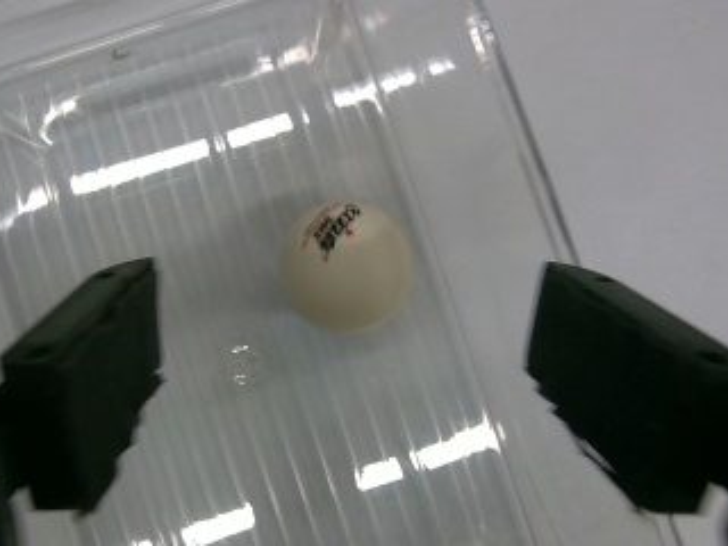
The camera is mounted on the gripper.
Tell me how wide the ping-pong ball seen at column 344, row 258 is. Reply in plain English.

Width-wise, the ping-pong ball seen at column 344, row 258 comes in at 3.9 centimetres.

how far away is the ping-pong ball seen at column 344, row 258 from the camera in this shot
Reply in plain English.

The ping-pong ball seen at column 344, row 258 appears at a camera distance of 14.0 centimetres.

